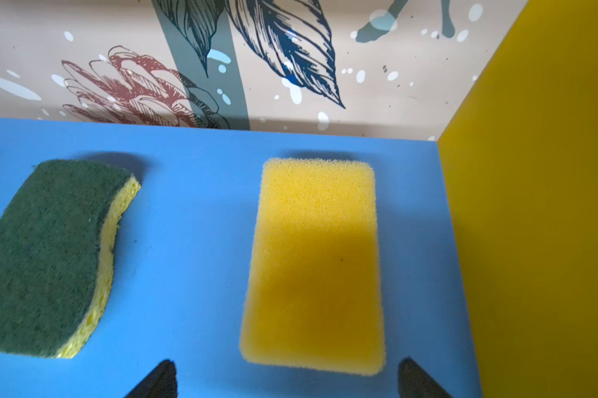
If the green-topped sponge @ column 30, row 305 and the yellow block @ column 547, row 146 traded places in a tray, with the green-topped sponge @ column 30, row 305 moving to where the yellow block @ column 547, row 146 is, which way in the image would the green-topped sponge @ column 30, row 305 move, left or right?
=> Right
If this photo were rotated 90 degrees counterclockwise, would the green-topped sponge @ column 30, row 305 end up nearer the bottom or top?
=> Bottom
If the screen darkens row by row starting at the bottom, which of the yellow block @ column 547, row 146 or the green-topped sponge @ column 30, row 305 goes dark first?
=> The green-topped sponge
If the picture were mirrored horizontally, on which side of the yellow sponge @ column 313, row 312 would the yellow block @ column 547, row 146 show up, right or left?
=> Left
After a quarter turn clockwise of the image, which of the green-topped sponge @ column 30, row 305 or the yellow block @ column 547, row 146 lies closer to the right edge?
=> The yellow block
